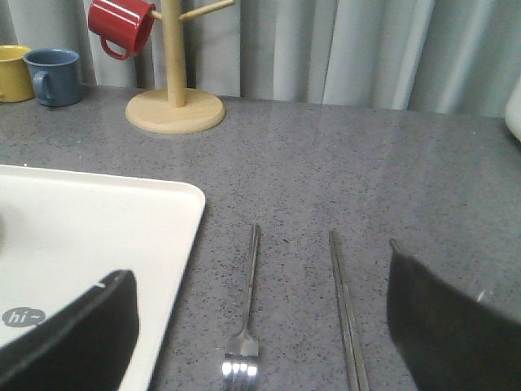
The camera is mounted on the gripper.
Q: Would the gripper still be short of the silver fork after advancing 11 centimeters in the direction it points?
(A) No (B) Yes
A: (B)
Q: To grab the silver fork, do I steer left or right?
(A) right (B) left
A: (B)
